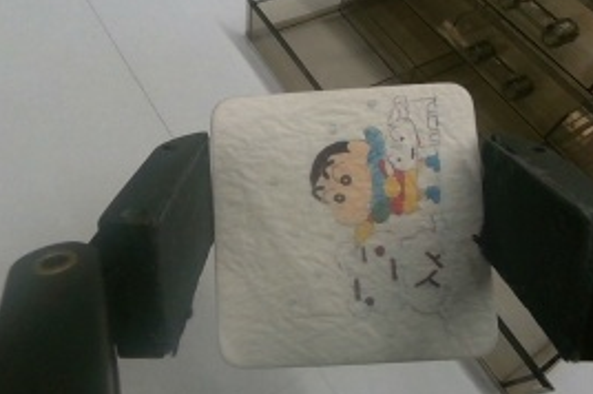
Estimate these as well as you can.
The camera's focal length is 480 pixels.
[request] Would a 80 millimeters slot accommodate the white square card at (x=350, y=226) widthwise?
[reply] yes
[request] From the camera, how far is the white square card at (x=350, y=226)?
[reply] The camera is separated from the white square card at (x=350, y=226) by 0.086 meters.
